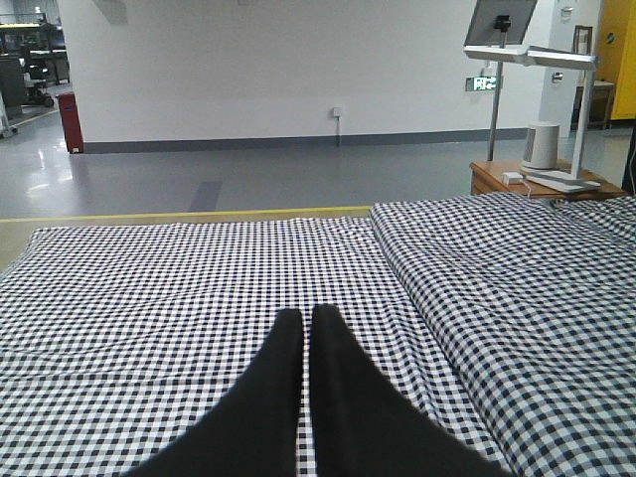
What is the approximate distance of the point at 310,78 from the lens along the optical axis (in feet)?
14.41

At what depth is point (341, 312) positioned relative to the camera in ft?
3.29

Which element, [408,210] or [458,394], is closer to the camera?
[458,394]

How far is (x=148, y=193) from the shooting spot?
3447 mm

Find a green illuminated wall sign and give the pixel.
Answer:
(486, 83)

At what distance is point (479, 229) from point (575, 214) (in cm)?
36.3

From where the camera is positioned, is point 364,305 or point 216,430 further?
point 364,305

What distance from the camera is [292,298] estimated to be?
42.08 inches

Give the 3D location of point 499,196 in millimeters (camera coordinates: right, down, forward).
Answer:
(553, -61, 1423)

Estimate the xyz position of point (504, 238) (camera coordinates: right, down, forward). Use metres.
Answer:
(0.462, 0.049, 1.159)

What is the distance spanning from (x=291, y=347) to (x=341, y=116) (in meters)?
4.55

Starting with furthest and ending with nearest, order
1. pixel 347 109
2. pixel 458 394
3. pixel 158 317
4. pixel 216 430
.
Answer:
pixel 347 109
pixel 158 317
pixel 458 394
pixel 216 430

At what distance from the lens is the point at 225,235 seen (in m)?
1.42

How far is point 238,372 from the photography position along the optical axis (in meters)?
0.84

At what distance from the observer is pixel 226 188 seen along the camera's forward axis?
3.49 meters

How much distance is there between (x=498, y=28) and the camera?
6.988 ft

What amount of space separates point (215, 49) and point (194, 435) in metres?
4.51

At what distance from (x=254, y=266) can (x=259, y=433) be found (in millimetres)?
1161
